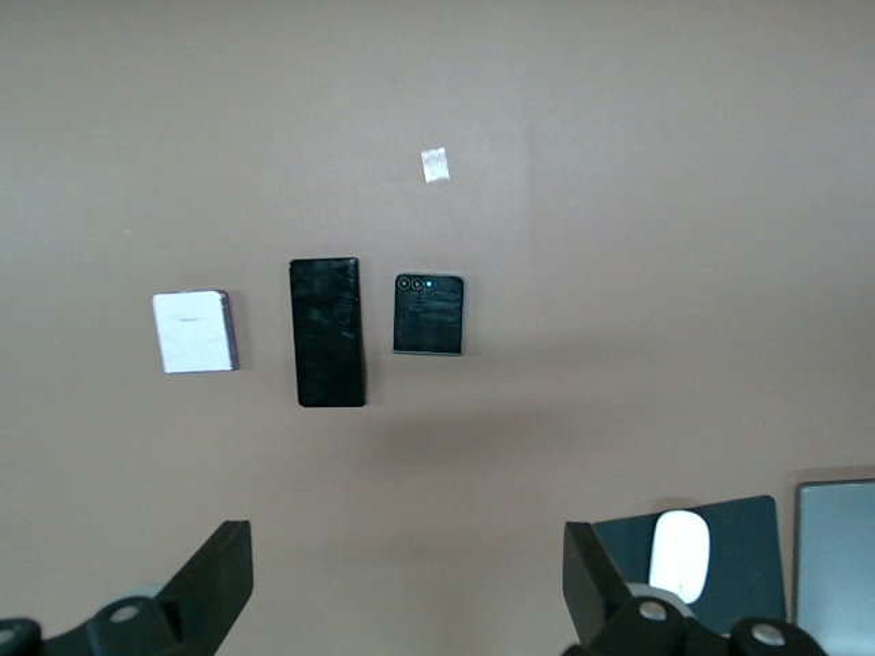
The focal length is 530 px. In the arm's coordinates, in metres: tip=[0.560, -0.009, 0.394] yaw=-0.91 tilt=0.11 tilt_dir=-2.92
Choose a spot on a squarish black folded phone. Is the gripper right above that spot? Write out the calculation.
Squarish black folded phone: at (428, 312)
Spot straight below the gripper: (449, 323)
Error right in the picture ≈ -0.021 m
Error up in the picture ≈ 0.012 m
Picture right, in the arm's axes = (cos(yaw), sin(yaw)) = (cos(-0.91), sin(-0.91)) = (0.614, -0.790)
Picture up, in the arm's axes = (-sin(yaw), cos(yaw)) = (0.790, 0.614)
Move = error right * picture right + error up * picture up = -0.021 * (0.614, -0.790) + 0.012 * (0.790, 0.614) = (-0.003, 0.024) m
Goal = tip + move = (0.560, -0.009) + (-0.003, 0.024) = (0.557, 0.015) m
Length of the move = sqrt((-0.003)^2 + 0.024^2) = 0.024 m
Lined up (within 0.02 m)? 0.024 >= 0.02, so no
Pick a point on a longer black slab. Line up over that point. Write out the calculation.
Longer black slab: at (328, 332)
Spot straight below the gripper: (449, 323)
Error right in the picture ≈ -0.125 m
Error up in the picture ≈ -0.008 m
Picture right, in the arm's axes = (cos(yaw), sin(yaw)) = (cos(-0.91), sin(-0.91)) = (0.614, -0.790)
Picture up, in the arm's axes = (-sin(yaw), cos(yaw)) = (0.790, 0.614)
Move = error right * picture right + error up * picture up = -0.125 * (0.614, -0.790) + (-0.008) * (0.790, 0.614) = (-0.083, 0.094) m
Goal = tip + move = (0.560, -0.009) + (-0.083, 0.094) = (0.477, 0.085) m
Length of the move = sqrt((-0.083)^2 + 0.094^2) = 0.125 m
Lined up before the move (within 0.02 m)? 0.125 >= 0.02, so no
